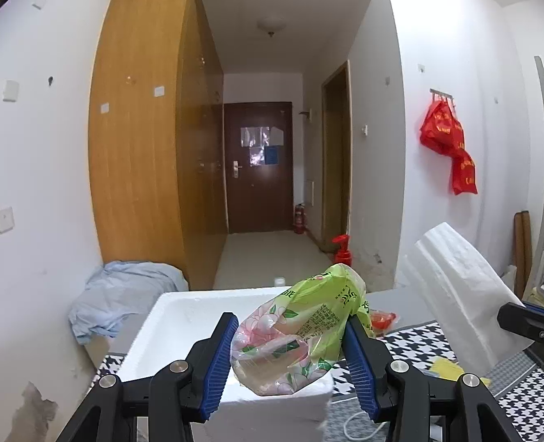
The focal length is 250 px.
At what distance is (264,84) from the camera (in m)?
3.558

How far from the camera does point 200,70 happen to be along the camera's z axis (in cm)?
177.7

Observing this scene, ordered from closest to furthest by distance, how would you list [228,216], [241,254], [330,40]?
1. [330,40]
2. [241,254]
3. [228,216]

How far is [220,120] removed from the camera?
3.419m

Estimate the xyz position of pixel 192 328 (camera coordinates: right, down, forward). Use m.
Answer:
(-0.106, 0.136, 0.296)

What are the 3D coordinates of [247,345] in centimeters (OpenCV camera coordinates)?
(-1.1, 5.3, 9.9)

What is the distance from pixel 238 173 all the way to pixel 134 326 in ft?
11.424

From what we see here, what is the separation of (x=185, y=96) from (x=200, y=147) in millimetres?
591

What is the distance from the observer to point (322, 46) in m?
2.511

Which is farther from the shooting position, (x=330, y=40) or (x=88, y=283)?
(x=330, y=40)

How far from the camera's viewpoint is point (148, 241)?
135.4cm

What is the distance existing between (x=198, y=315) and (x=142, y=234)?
1.244 metres

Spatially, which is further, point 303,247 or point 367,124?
point 303,247

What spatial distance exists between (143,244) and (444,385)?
153.8 centimetres

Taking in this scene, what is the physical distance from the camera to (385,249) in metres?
1.562

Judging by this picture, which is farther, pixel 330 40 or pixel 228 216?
pixel 228 216

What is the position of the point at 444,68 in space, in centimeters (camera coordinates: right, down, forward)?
(109.7, -106.5, 115.1)

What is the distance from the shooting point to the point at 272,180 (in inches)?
152.63

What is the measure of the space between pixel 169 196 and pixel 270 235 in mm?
2589

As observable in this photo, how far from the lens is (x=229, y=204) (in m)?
3.889

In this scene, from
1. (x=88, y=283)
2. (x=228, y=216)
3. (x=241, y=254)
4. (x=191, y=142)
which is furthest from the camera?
(x=228, y=216)

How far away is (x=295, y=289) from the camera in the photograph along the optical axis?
4.40 inches

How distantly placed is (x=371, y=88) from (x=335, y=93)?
3.411ft
